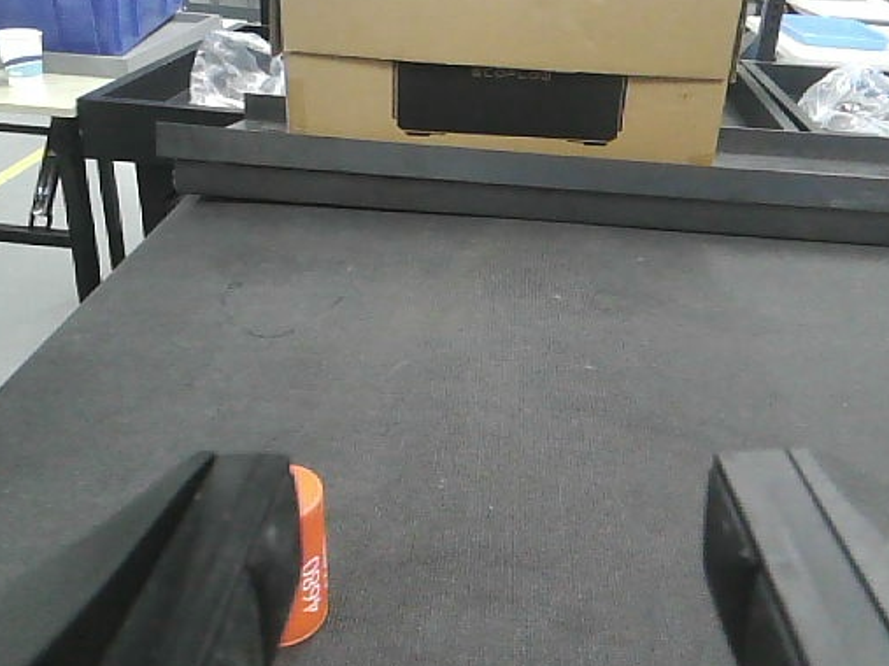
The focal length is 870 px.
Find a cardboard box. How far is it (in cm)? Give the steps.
Location: (497, 32)
Edge pixels: (283, 14), (736, 48)
Apparent size = sqrt((736 - 283)**2 + (48 - 14)**2) = 454 px
Actual size ~ 45.5 cm
Depth = focal length * actual size / apparent size = 870 * 45.5 / 454 = 87.2 cm
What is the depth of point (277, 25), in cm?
88.8
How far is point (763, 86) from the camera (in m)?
1.687
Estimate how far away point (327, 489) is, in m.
0.545
